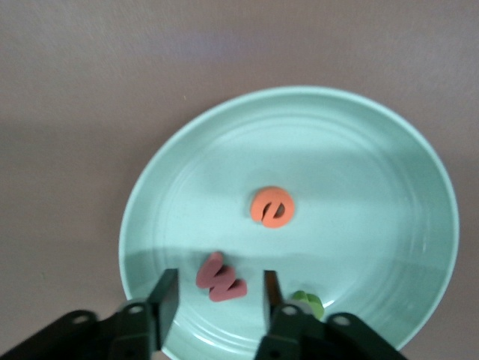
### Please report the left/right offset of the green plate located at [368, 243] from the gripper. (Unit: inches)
It comes to 3.7 in right.

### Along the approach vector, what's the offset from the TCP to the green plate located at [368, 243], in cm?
That'd be 2.7 cm.

